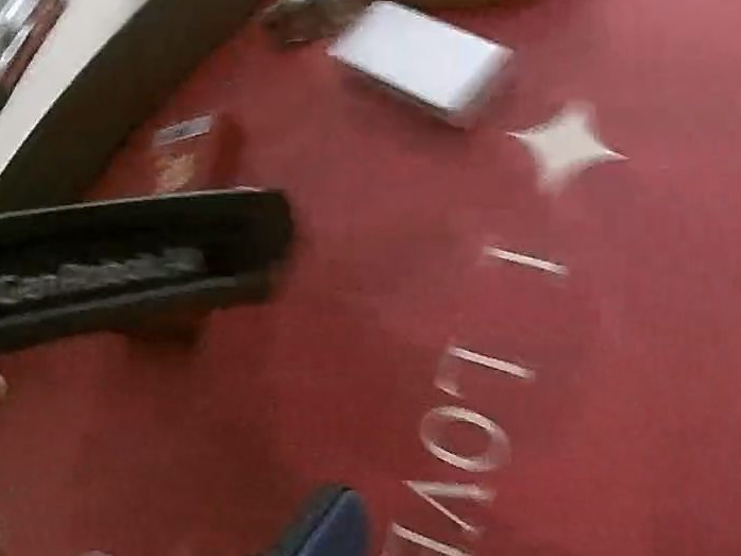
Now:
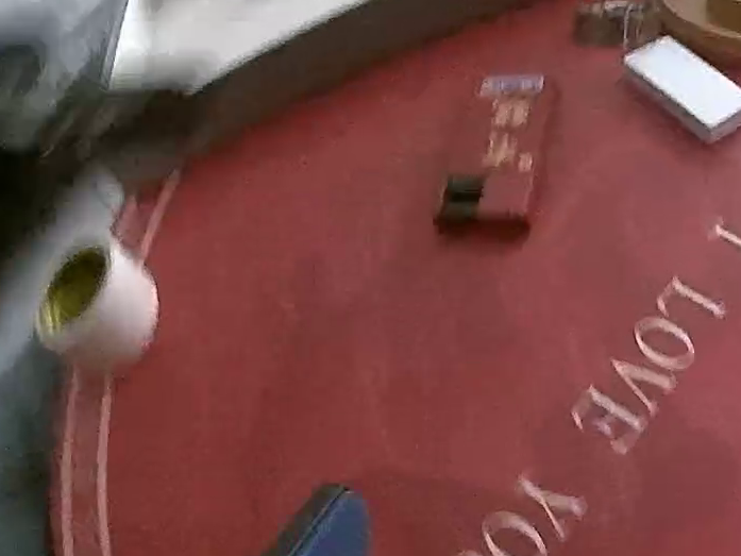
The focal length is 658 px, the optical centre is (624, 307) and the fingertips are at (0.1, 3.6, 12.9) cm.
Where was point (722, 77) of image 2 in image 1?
[459, 31]
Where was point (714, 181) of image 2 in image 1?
[479, 180]
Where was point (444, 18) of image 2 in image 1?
[159, 73]
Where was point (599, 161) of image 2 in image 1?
[325, 202]
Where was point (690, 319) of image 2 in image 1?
[491, 392]
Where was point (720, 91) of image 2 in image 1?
[458, 53]
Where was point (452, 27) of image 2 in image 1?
[174, 78]
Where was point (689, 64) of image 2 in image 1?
[415, 28]
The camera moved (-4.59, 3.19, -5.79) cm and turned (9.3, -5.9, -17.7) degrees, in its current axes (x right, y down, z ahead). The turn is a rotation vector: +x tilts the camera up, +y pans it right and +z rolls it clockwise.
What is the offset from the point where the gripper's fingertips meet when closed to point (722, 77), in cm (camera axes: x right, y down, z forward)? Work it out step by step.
Match in image 1: (459, 31)
Lens distortion: too large to triangulate
Depth ≈ 24.2 cm
Right of the camera ≈ 3.8 cm
Down from the camera ≈ -8.9 cm
Offset = (right, down, depth) − fingertips = (3.8, -8.9, 24.2) − (0.1, 3.6, 12.9) = (3.7, -12.5, 11.3) cm
Between the fingers? no
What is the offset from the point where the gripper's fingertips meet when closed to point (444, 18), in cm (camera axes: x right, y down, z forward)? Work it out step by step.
Match in image 1: (159, 73)
Lens distortion: too large to triangulate
Depth ≈ 27.0 cm
Right of the camera ≈ -8.1 cm
Down from the camera ≈ -13.1 cm
Offset = (right, down, depth) − fingertips = (-8.1, -13.1, 27.0) − (0.1, 3.6, 12.9) = (-8.2, -16.7, 14.1) cm
Between the fingers? no
